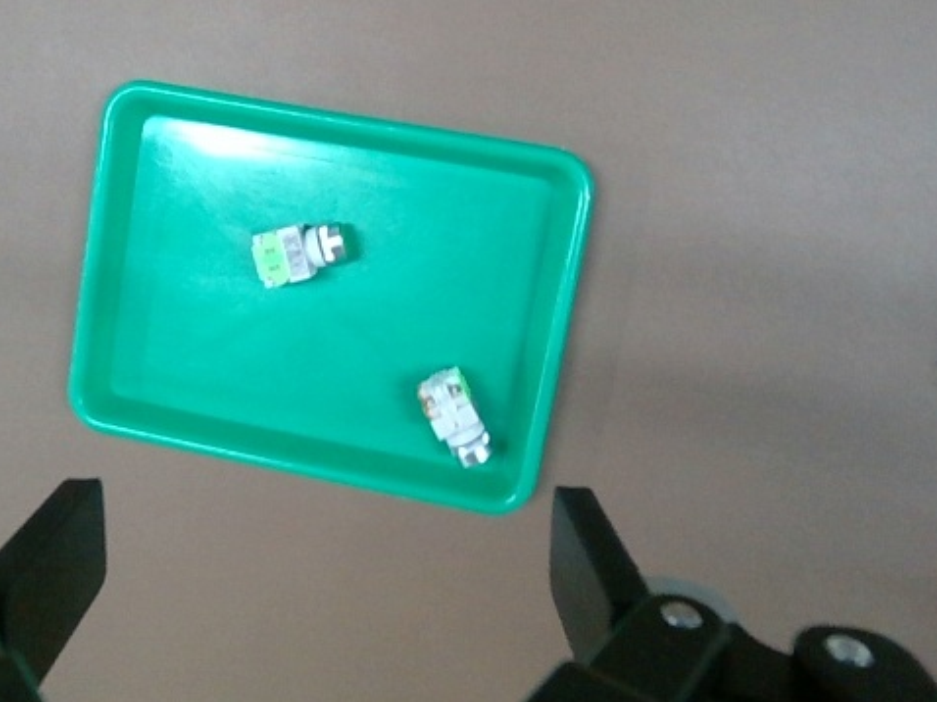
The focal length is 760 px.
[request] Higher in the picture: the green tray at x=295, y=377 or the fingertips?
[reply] the green tray at x=295, y=377
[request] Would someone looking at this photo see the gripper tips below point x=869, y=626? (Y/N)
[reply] N
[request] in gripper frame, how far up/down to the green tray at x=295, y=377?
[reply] 0.069 m down
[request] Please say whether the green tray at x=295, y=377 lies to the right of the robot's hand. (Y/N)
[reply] N
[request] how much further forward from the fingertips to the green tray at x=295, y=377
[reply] 0.384 m
